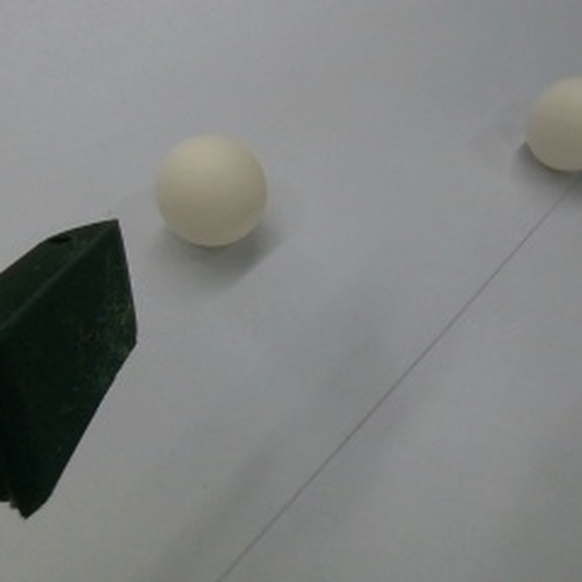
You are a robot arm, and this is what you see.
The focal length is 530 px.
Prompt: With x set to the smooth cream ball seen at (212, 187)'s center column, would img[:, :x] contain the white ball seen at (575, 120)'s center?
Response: no

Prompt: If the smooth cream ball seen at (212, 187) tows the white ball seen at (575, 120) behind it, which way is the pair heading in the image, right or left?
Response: left

